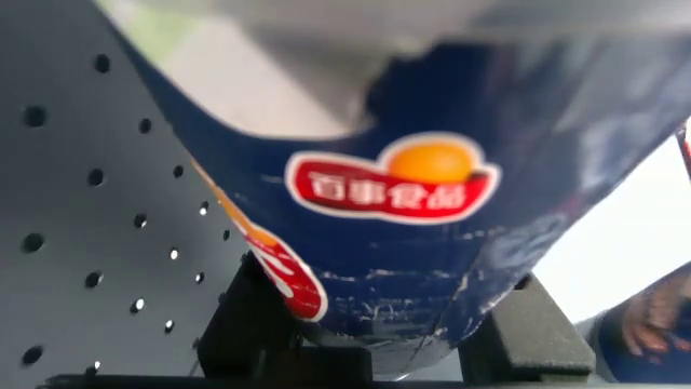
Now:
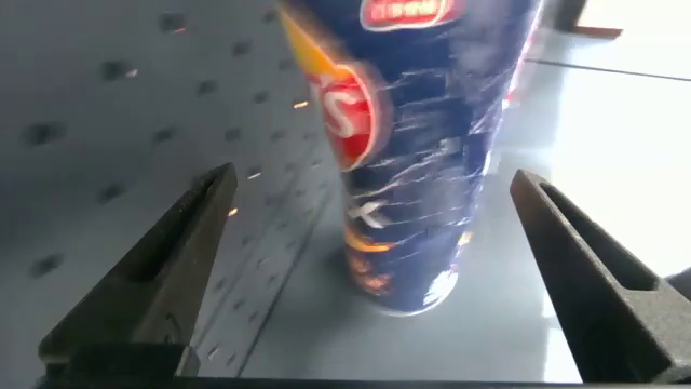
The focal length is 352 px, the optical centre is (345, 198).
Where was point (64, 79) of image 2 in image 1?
[52, 196]
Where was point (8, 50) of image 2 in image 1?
[6, 184]
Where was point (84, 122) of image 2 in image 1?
[69, 228]
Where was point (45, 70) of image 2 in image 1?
[37, 193]
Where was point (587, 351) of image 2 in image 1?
on the gripper
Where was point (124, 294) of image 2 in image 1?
on the gripper
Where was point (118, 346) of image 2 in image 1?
on the gripper
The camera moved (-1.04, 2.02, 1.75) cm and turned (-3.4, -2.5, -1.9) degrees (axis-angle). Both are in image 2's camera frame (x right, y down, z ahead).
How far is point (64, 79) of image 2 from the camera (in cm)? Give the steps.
Match in image 1: (52, 196)
Lens distortion: small
Without the rotation = (52, 196) rotated by (3.4, 2.5, 1.9) degrees = (77, 166)
Parallax in y = 166 - 79 = 87 px
Pixels from centre = 166 - 198 = -32 px
Depth = (focal length * move down - pixels from centre * move ahead) / parallax = (352 * 2.02 - (-32) * 1.75) / 87 = (711.04 - (-56)) / 87 = 767.04 / 87 = 8.8 cm
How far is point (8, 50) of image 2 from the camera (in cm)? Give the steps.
Match in image 1: (6, 184)
Lens distortion: too large to triangulate
Depth ≈ 7.5 cm
